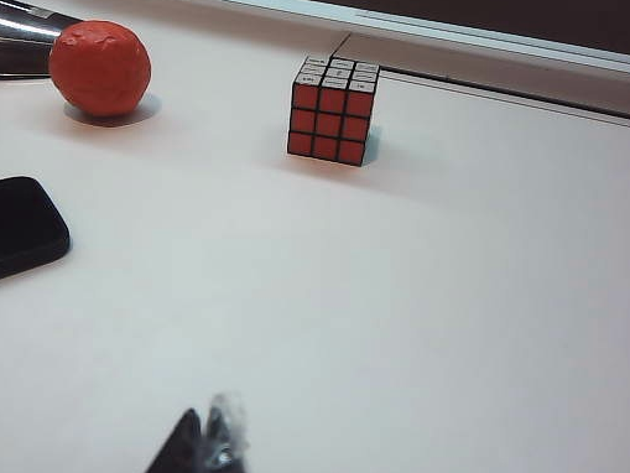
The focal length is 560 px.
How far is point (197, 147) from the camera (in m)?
0.424
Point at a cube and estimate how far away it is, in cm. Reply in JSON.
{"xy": [334, 88], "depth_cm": 38.9}
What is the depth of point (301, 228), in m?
0.350
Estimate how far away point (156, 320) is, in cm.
28.1
